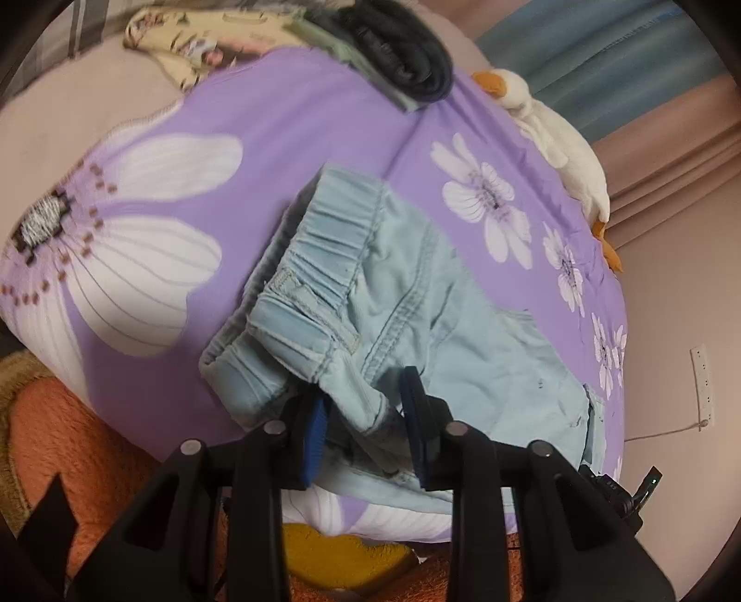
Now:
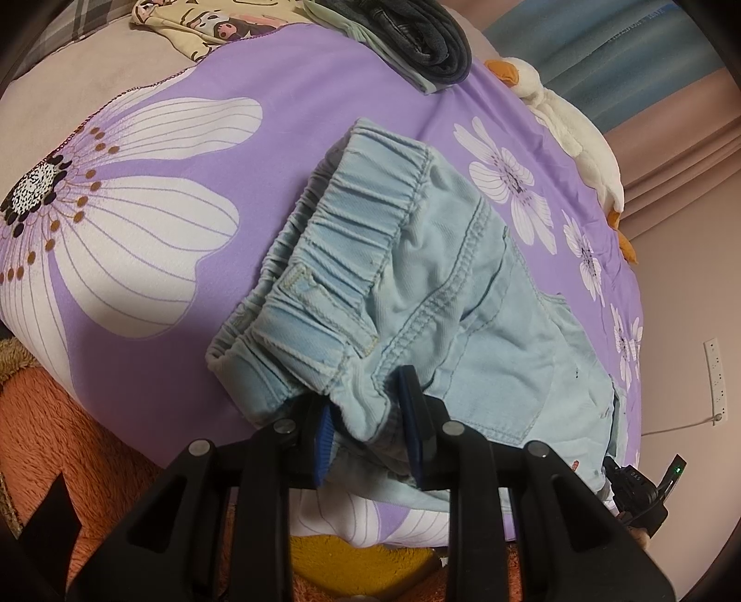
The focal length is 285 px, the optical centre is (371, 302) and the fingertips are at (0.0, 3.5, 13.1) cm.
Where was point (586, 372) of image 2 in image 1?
[556, 383]
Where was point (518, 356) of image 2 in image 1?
[480, 367]
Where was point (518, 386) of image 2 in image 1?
[480, 395]
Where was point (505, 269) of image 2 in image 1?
[459, 284]
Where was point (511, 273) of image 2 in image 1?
[465, 288]
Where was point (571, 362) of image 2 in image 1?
[534, 373]
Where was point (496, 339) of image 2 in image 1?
[460, 349]
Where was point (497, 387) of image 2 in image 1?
[461, 395]
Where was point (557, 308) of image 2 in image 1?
[522, 324]
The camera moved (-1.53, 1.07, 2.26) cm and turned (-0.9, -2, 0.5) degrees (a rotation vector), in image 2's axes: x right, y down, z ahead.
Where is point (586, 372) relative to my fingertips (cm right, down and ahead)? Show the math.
Match in image 1: (556, 383)
Lens distortion: too large to triangulate
Estimated depth ≈ 23.8 cm
Right of the camera ≈ 23.5 cm
Down from the camera ≈ 7.7 cm
From the fingertips = (right, down, depth) - fingertips = (23.5, 7.7, 23.8) - (0.0, 3.5, 13.1) = (23.5, 4.2, 10.7) cm
Between the fingers? no
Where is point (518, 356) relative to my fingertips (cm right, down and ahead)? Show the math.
Match in image 1: (480, 367)
Lens distortion: too large to triangulate
Estimated depth ≈ 15.0 cm
Right of the camera ≈ 8.7 cm
Down from the camera ≈ 3.2 cm
From the fingertips = (right, down, depth) - fingertips = (8.7, 3.2, 15.0) - (0.0, 3.5, 13.1) = (8.7, -0.3, 1.9) cm
Between the fingers? no
